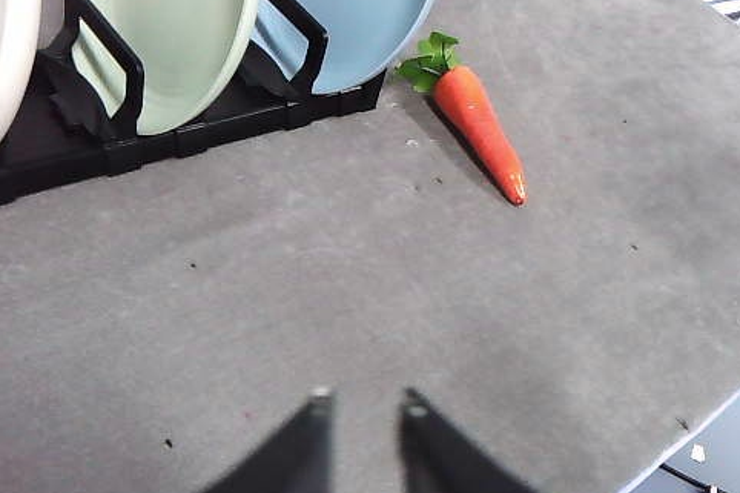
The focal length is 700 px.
The rack at (65,140) within 7 in of the fingers' ends?
No.
